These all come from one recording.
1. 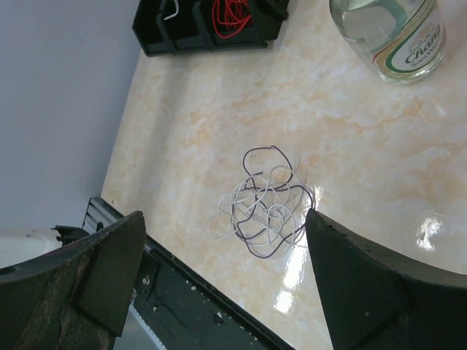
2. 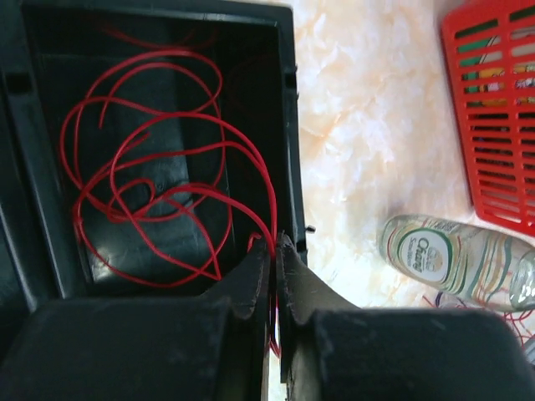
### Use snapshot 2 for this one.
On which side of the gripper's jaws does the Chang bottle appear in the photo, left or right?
right

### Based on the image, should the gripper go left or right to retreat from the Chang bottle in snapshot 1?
left

